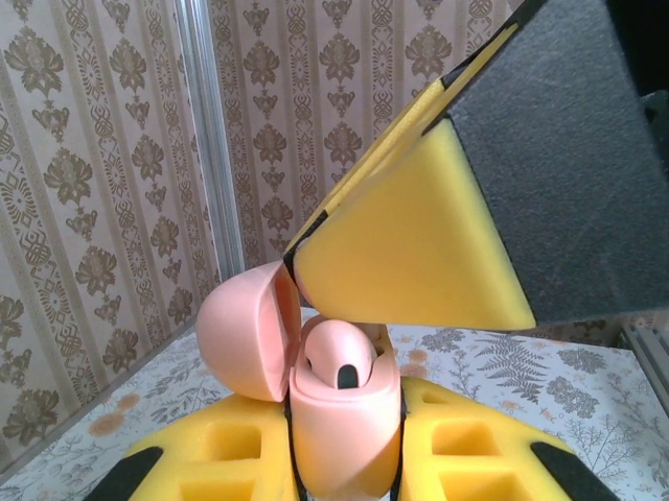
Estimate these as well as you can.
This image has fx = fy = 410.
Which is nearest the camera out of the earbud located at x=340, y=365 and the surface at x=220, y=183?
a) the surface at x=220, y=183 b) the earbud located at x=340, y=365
b) the earbud located at x=340, y=365
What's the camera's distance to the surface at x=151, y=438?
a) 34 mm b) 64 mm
b) 64 mm
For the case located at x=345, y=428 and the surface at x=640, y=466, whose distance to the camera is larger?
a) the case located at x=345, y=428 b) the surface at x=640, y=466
b) the surface at x=640, y=466
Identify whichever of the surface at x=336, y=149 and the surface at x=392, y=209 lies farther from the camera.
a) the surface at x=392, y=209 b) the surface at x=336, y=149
b) the surface at x=336, y=149
